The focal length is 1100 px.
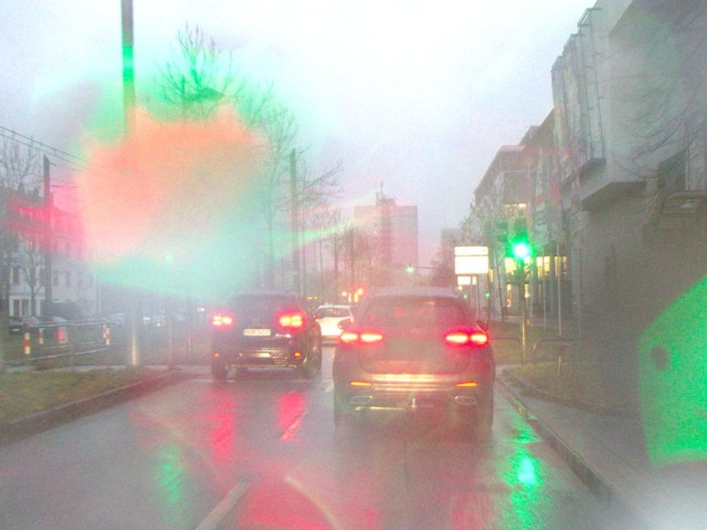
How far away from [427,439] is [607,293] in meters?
27.2

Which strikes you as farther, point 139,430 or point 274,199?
point 274,199

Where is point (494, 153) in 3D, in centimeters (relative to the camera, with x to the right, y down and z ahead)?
(851, -642, 6614)

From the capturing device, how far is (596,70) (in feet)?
55.8

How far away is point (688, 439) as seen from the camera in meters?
11.1

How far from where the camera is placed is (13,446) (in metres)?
11.6

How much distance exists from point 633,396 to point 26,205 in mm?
37703

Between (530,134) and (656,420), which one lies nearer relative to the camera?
(656,420)

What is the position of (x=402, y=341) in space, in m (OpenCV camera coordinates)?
(0.53, 0.79, 11.84)

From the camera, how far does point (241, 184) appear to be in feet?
151

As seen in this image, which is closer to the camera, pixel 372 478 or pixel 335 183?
pixel 372 478

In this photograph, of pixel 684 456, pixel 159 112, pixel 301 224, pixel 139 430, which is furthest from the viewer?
pixel 301 224

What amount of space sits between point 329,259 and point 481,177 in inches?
2172

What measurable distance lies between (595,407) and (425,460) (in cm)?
351

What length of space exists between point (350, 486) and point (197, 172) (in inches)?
952

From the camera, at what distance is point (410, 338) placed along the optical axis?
11.8 m

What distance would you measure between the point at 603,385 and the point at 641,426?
416 cm

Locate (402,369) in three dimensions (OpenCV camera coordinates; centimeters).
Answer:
(53, 107, 1181)

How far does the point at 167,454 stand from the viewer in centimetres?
1095

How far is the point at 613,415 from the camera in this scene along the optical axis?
527 inches

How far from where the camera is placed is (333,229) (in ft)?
39.3

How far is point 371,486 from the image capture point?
11654 mm

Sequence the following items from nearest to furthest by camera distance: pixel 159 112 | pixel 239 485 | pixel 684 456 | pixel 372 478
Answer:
pixel 239 485 → pixel 684 456 → pixel 372 478 → pixel 159 112
